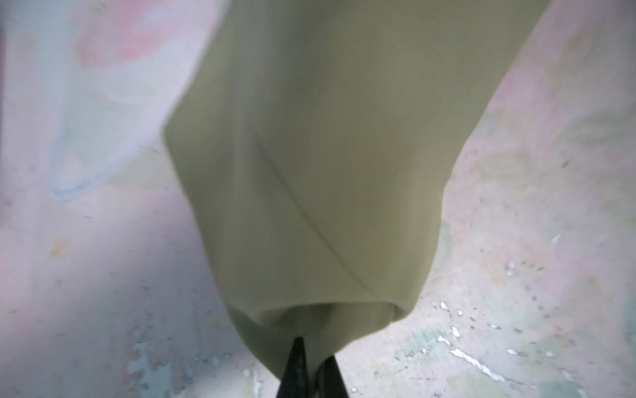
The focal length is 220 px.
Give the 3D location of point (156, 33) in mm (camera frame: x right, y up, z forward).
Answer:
(-129, 142, 187)

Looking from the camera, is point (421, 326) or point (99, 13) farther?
point (99, 13)

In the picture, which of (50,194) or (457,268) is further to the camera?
(50,194)

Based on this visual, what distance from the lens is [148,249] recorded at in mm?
175

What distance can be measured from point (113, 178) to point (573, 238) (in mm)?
326

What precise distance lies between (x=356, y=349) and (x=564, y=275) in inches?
5.10

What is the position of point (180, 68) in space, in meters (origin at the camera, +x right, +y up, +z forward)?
(-0.107, 0.112, 0.182)

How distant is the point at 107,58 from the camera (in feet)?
0.635

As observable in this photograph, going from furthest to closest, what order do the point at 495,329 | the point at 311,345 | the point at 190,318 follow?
1. the point at 190,318
2. the point at 495,329
3. the point at 311,345

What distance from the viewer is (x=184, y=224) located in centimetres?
17.2

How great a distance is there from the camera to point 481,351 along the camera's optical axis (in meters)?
0.135

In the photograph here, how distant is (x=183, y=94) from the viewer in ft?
0.592

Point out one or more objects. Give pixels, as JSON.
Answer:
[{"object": "olive green skirt", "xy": [327, 172]}]

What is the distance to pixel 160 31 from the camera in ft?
0.612

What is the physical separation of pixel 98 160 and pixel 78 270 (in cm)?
8.8

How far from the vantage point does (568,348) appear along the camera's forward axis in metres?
0.128

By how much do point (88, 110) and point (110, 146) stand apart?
0.131ft

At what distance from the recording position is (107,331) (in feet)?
0.581
